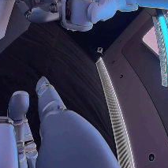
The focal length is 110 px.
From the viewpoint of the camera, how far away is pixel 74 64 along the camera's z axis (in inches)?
73.61

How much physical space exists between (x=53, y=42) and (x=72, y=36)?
1.446m

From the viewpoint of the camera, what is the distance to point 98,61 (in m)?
3.367

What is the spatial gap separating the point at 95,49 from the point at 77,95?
2307 millimetres

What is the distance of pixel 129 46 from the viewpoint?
103.41 inches

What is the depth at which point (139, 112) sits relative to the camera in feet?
5.156

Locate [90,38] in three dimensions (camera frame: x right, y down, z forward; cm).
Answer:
(22.4, -107.1, 318.2)

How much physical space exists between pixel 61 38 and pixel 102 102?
129.3cm

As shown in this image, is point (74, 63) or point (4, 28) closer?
point (4, 28)

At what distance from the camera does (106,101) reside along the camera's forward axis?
2153 millimetres

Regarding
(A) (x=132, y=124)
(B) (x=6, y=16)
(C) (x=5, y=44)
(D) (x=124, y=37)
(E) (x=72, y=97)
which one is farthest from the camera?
(D) (x=124, y=37)

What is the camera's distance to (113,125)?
5.635ft

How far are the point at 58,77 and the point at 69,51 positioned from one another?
3.183 feet

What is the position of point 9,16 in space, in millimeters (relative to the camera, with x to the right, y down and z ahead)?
(-245, -220, 315)

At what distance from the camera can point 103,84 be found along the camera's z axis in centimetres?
257.5

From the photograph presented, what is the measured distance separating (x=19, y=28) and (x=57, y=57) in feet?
3.205

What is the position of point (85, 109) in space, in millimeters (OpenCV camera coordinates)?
(22, 239, 1285)

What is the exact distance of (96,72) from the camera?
285.4cm

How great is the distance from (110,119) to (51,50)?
4.194 ft

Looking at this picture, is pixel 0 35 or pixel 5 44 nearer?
pixel 0 35

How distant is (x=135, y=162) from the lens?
3.875ft

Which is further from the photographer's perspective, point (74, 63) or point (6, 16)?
point (74, 63)

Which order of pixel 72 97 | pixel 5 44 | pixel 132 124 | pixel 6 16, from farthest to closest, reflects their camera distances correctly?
pixel 132 124 > pixel 72 97 > pixel 5 44 > pixel 6 16
